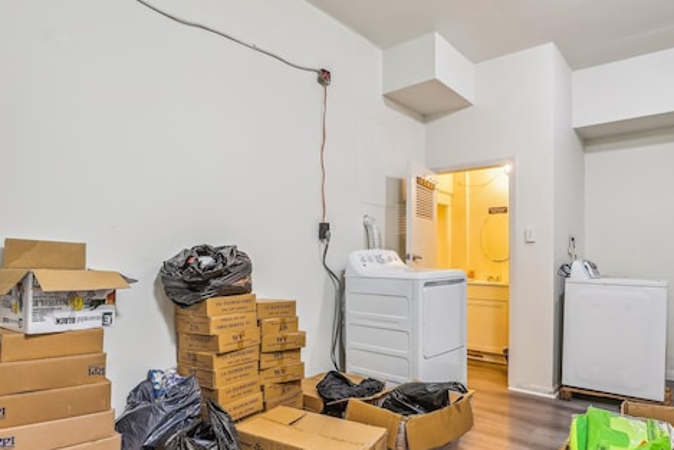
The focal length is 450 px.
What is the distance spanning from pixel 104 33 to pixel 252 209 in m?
1.13

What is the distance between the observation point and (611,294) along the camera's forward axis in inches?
135

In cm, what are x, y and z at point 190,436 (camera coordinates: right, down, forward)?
(-55, 80, 163)

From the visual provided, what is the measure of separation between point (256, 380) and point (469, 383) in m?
2.42

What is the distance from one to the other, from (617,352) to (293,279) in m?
2.40

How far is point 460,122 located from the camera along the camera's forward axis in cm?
420

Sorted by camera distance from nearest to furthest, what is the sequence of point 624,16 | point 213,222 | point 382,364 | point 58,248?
point 58,248 → point 213,222 → point 382,364 → point 624,16

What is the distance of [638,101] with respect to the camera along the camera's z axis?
3985 millimetres

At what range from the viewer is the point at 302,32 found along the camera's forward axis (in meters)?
3.10

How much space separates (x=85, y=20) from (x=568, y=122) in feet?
12.3

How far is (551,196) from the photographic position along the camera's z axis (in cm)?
370

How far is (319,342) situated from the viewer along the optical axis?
310cm

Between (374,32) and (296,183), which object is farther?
(374,32)

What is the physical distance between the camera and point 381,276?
2932 mm

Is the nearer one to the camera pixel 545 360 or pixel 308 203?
pixel 308 203

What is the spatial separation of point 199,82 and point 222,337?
1.34 metres

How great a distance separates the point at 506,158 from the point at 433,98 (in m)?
0.79

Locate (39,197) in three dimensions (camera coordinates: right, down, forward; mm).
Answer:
(-1199, -110, 1758)

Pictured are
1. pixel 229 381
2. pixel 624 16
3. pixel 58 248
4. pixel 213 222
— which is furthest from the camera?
pixel 624 16

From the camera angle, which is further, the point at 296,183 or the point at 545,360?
the point at 545,360

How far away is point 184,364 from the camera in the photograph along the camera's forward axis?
2125mm

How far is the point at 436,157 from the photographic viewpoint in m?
4.31

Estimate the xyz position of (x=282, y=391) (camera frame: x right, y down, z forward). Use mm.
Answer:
(-293, 890, 2358)
